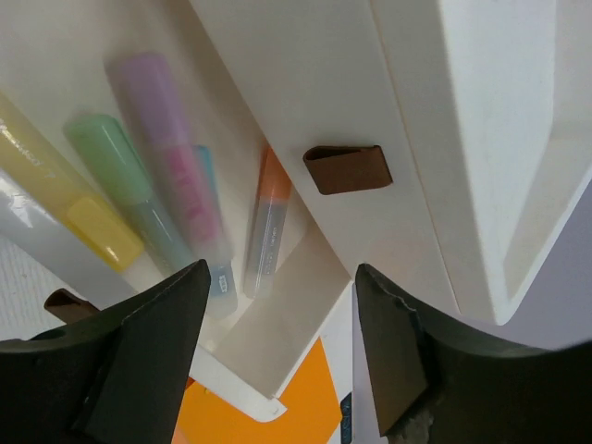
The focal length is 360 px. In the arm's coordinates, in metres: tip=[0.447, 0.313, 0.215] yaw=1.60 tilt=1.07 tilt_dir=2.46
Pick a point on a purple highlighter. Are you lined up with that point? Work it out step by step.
Purple highlighter: pixel (171, 176)
Going straight down, the gripper lands at: (163, 238)
Offset right in the picture ≈ 0.005 m
Offset up in the picture ≈ 0.036 m
Picture right, in the arm's axes = (cos(yaw), sin(yaw)) = (cos(1.60), sin(1.60)) = (-0.029, 1.000)
Picture up, in the arm's axes = (-sin(yaw), cos(yaw)) = (-1.000, -0.029)
Move = offset right × picture right + offset up × picture up = 0.005 × (-0.029, 1.000) + 0.036 × (-1.000, -0.029) = (-0.036, 0.004) m
Target = tip + move = (0.447, 0.313) + (-0.036, 0.004) = (0.411, 0.317) m
Length of the move = √((-0.036)² + 0.004²) = 0.036 m
Lined up (within 0.02 m)? 0.036 ≥ 0.02, so no
